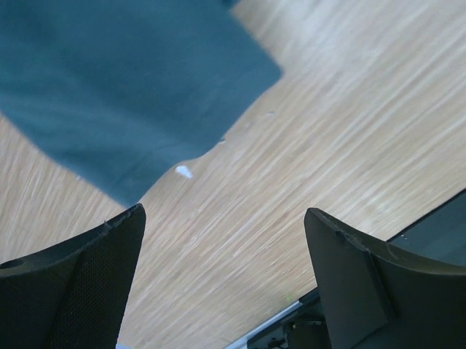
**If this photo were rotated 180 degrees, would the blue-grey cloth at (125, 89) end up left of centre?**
No

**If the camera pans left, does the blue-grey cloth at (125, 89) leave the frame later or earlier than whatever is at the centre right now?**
Later

